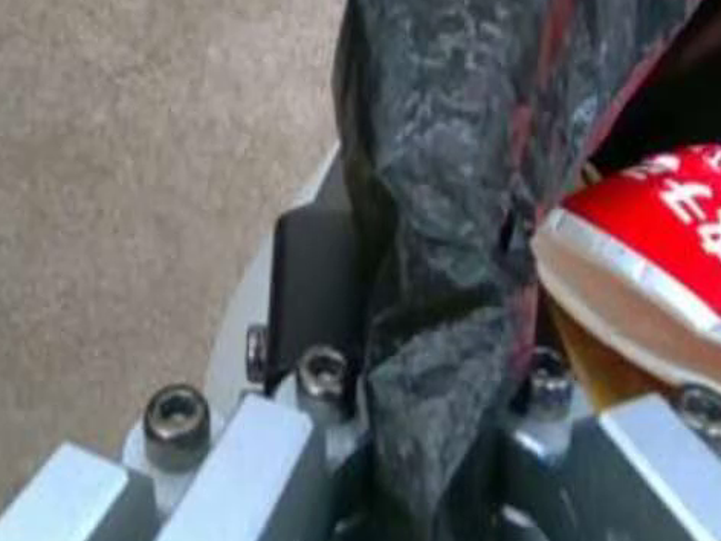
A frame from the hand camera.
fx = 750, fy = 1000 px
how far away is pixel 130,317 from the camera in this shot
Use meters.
0.425 meters
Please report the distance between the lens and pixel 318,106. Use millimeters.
514 millimeters
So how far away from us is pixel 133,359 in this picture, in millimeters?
419 millimeters
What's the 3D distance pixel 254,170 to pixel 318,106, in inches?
2.5 inches
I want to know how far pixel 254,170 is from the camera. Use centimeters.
48.1 centimeters
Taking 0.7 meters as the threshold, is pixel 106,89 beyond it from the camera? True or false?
false
